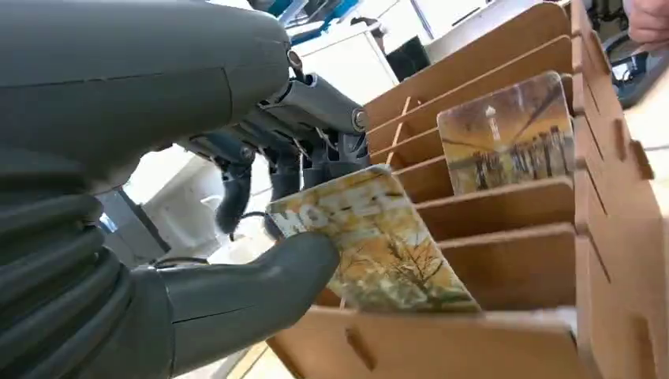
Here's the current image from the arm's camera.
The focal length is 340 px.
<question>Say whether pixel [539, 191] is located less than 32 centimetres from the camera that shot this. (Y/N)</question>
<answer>Y</answer>
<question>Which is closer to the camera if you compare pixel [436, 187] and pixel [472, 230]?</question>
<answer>pixel [472, 230]</answer>
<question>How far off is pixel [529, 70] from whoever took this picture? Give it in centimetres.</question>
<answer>18.1 centimetres</answer>
